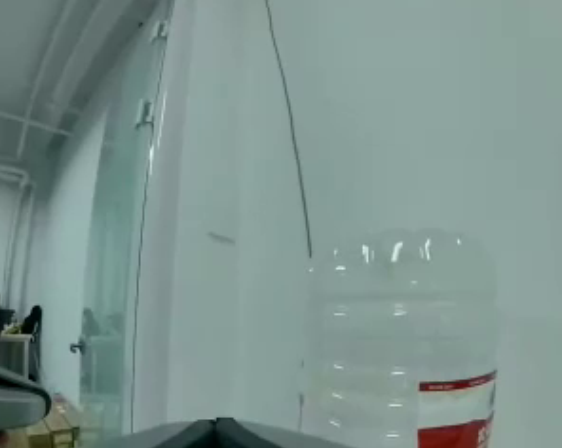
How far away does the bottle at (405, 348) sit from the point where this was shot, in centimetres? That's 25.1 centimetres.
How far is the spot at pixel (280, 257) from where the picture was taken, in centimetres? It's about 71.6 centimetres away.
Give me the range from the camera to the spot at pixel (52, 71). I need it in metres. About 2.162 metres.
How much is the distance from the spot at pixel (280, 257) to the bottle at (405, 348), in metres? Around 0.482 metres, point to point.
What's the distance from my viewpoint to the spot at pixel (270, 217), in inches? 29.9 inches.
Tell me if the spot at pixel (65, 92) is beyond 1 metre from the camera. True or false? True
